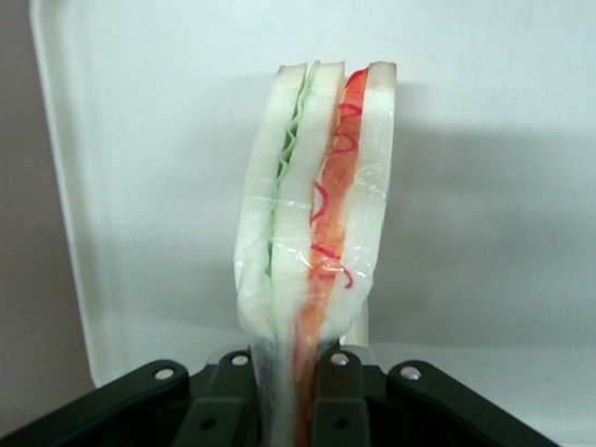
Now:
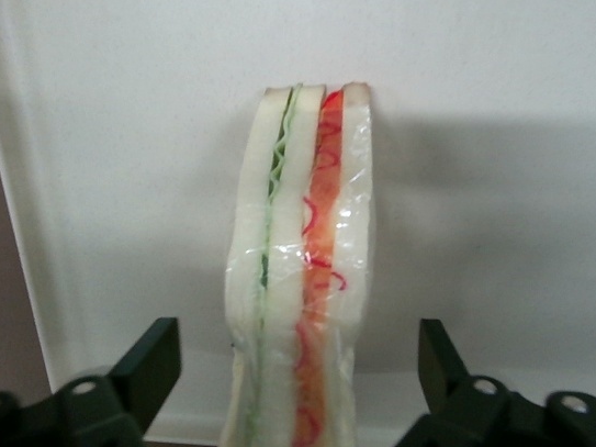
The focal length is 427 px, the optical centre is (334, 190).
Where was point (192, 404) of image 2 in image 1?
hidden
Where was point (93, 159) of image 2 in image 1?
[140, 162]
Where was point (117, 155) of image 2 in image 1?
[162, 158]
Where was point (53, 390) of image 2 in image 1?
[92, 373]
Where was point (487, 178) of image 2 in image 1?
[494, 183]
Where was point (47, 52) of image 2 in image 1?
[104, 66]
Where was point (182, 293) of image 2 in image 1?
[215, 285]
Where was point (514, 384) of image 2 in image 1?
[514, 370]
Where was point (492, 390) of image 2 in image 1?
on the gripper
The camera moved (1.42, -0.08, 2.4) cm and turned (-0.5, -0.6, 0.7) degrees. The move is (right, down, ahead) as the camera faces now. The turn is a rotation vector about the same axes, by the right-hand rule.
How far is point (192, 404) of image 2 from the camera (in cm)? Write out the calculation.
Same point in image 1: hidden, so can't triangulate
Depth by eye: about 24.8 cm
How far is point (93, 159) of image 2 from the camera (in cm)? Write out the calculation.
Same point in image 1: (140, 162)
Lens distortion: small
Corrected for the turn = (140, 162) rotated by (0.5, 0.6, -0.7) degrees = (145, 161)
Shift in x = 145 - 93 = 52 px
Pixels from centre = 145 - 334 = -189 px
Depth = (focal length * move right - pixels from centre * move ahead) / shift = (427 * 1.42 - (-189) * 2.4) / 52 = (606.34 - (-453.6)) / 52 = 1059.94 / 52 = 20.4 cm
